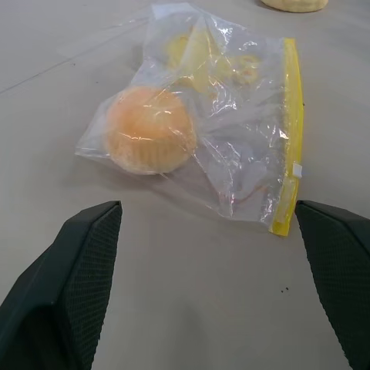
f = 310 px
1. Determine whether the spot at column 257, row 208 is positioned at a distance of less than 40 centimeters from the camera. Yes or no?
Yes
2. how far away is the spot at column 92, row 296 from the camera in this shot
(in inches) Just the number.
2.8
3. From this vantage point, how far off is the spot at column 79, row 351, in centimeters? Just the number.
6.3
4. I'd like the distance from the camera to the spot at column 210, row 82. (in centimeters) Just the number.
22.9
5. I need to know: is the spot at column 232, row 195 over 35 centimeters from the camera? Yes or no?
No
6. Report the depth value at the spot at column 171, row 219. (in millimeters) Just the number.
178
